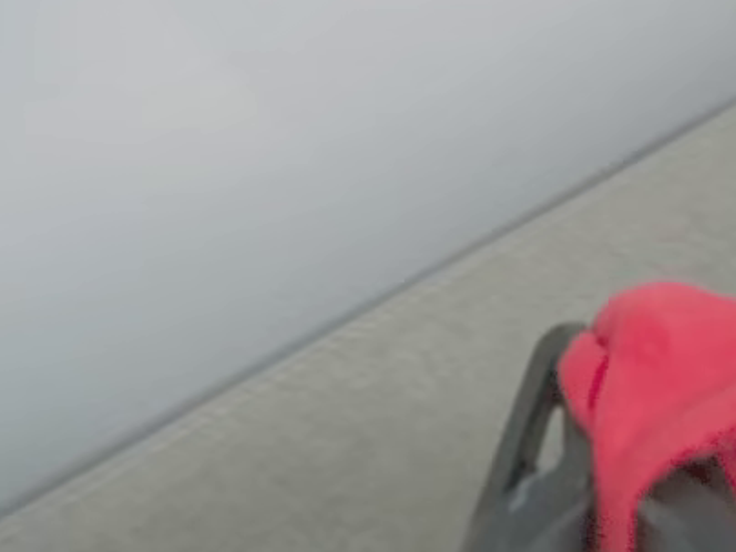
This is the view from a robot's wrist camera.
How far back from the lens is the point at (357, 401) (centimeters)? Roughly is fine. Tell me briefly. Roughly 25 cm from the viewpoint.
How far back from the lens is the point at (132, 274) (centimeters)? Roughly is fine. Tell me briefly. Roughly 34 cm from the viewpoint.
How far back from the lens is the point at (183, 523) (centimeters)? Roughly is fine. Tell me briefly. Roughly 24 cm from the viewpoint.
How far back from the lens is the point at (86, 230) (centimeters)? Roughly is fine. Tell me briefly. Roughly 32 cm from the viewpoint.
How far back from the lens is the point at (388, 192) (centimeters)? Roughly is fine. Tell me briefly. Roughly 39 cm from the viewpoint.
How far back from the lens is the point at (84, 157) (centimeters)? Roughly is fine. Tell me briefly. Roughly 30 cm from the viewpoint.
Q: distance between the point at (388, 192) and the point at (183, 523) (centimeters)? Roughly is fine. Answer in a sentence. The distance is about 18 cm.
